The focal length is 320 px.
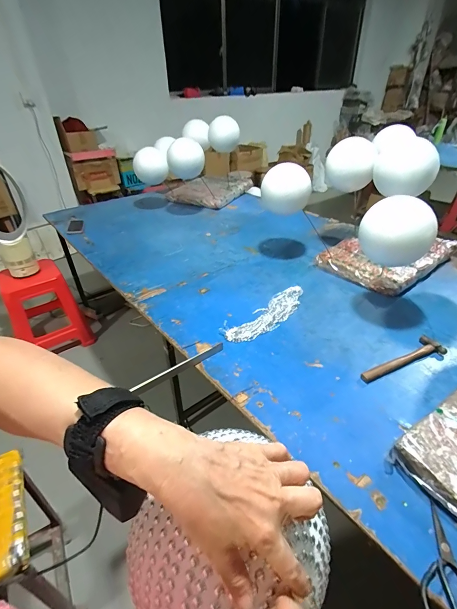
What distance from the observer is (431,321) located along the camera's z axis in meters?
1.026

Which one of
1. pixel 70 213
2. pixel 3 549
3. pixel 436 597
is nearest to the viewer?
pixel 436 597

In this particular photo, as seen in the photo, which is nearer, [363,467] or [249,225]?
[363,467]

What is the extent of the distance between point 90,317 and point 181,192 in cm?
109.2

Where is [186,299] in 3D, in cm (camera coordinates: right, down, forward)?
(-15.1, -2.0, 114.0)

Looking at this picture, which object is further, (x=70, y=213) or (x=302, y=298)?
(x=70, y=213)

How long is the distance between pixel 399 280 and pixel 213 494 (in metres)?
1.131

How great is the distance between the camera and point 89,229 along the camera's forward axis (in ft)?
5.735

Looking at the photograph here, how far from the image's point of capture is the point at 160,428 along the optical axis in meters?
0.234

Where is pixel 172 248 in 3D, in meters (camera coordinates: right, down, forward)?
(-0.260, -0.260, 1.484)

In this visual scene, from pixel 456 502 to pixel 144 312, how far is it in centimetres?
92.5

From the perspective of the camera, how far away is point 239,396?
0.776 metres

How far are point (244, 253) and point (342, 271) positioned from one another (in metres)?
0.441

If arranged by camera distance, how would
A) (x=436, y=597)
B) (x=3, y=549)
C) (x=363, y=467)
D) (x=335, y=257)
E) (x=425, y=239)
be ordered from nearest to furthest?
(x=436, y=597), (x=363, y=467), (x=3, y=549), (x=425, y=239), (x=335, y=257)

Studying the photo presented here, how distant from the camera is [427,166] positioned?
104.1cm

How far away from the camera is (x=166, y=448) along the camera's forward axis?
0.222 meters

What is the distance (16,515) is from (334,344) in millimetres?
918

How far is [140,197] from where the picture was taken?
85.33 inches

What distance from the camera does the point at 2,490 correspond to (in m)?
0.807

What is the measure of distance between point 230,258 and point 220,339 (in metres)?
0.554

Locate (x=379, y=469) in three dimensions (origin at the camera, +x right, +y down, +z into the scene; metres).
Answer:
(0.300, 0.328, 0.632)

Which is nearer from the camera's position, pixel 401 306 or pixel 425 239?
pixel 425 239

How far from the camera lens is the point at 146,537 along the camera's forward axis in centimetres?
27.6
